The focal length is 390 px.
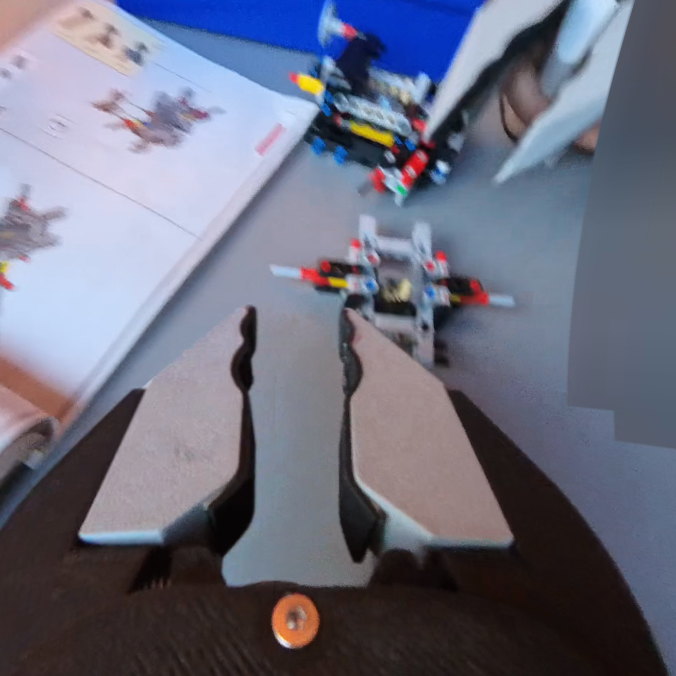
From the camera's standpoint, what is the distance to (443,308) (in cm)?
21.2

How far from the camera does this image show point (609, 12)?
21.0 cm

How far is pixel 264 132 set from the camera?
0.856 feet

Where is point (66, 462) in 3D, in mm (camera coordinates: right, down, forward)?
(-53, 24, 70)

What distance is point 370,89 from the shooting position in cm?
25.8

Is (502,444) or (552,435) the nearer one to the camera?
(502,444)

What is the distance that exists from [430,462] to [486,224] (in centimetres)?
23.5

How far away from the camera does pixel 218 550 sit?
7.1 centimetres

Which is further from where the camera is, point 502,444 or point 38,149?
point 38,149

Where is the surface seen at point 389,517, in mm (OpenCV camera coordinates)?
(9, 31, 67)

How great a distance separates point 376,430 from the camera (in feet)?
0.275

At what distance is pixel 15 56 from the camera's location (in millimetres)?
241

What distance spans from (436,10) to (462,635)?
34.6 cm

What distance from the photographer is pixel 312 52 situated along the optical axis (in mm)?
308

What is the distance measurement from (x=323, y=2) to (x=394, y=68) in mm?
72

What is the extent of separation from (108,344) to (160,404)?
4.84 inches

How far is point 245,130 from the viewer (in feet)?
0.846

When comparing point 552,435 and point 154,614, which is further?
point 552,435

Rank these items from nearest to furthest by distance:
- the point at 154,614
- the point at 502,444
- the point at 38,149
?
the point at 154,614 < the point at 502,444 < the point at 38,149

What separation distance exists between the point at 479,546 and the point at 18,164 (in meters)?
0.286

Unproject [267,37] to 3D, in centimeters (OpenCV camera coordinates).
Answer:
(-5.5, -22.5, 29.7)

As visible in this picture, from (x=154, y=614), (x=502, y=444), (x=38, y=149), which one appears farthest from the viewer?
(x=38, y=149)

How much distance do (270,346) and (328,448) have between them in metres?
0.061
